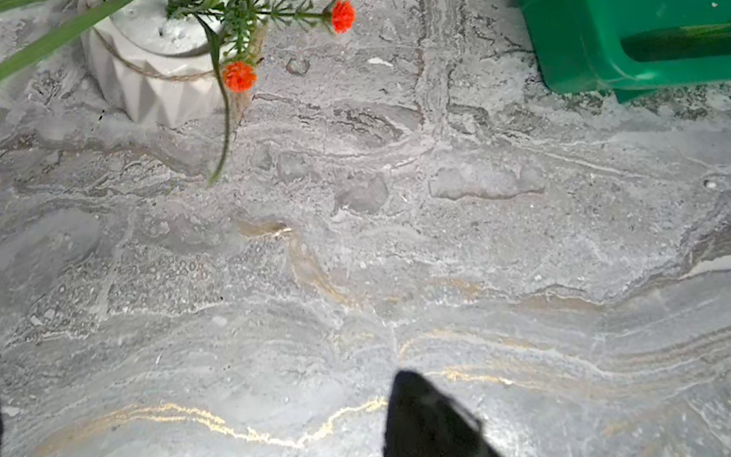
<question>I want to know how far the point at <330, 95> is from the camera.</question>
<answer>~32.4 centimeters</answer>
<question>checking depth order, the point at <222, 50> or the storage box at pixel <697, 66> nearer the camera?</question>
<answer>The point at <222, 50></answer>
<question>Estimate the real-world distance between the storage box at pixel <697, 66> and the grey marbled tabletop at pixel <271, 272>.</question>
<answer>~23.6 centimeters</answer>
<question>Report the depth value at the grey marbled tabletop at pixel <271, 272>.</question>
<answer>~30.0 centimeters</answer>
